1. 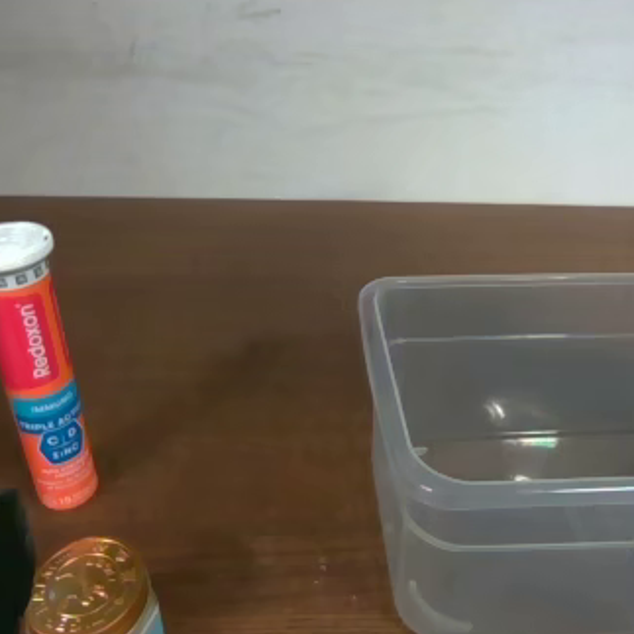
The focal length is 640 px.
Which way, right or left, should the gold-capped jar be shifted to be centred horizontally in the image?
right
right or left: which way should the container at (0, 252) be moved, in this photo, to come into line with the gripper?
right
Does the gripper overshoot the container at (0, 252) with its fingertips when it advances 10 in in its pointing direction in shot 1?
Yes.
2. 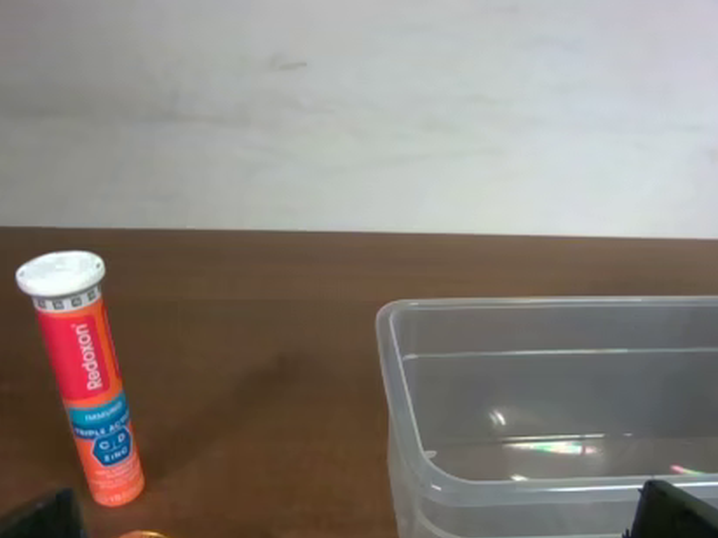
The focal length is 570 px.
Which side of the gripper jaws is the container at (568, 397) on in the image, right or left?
right
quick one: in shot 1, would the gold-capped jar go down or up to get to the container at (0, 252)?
up
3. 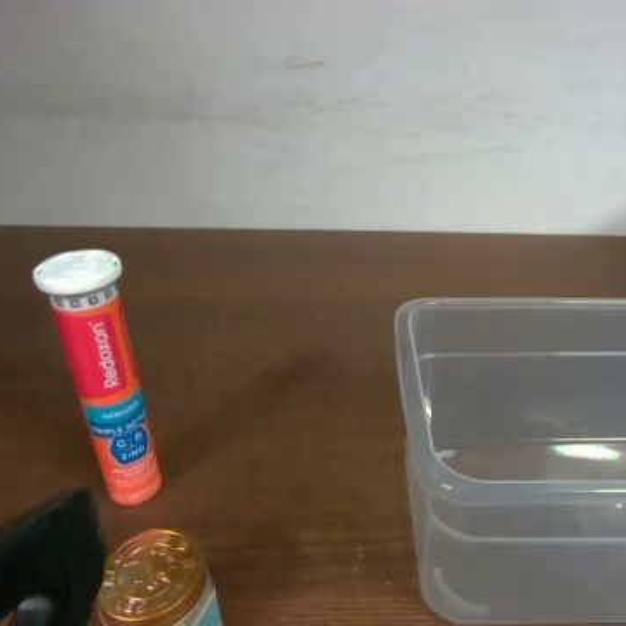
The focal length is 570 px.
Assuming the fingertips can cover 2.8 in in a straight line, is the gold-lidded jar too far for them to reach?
Yes.
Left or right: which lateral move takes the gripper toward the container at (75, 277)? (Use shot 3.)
left
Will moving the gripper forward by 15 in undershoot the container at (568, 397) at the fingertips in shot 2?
No.
